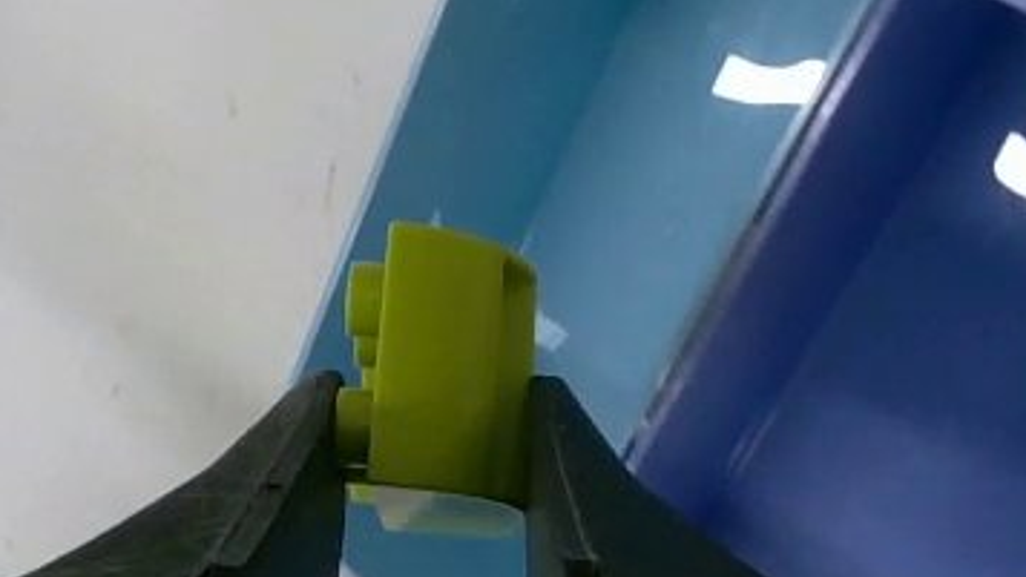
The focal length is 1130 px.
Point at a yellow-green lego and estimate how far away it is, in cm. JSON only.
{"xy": [444, 314], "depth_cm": 13.6}
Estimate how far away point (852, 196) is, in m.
0.21
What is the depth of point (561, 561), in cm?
8.6
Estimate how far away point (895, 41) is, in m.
0.18
